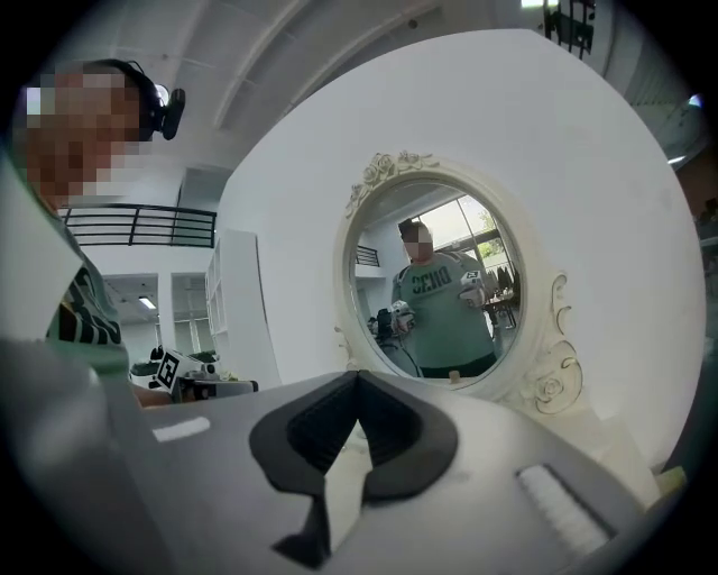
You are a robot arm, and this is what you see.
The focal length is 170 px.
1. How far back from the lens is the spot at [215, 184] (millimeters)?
roughly 2864 mm
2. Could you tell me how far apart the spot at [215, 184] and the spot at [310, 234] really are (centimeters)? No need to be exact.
roughly 438 cm
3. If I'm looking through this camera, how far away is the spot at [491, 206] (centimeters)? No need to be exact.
roughly 28 cm
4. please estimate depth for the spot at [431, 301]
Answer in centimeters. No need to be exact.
roughly 41 cm
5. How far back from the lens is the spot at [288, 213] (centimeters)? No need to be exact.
roughly 76 cm
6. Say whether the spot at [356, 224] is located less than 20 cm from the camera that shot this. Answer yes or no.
no
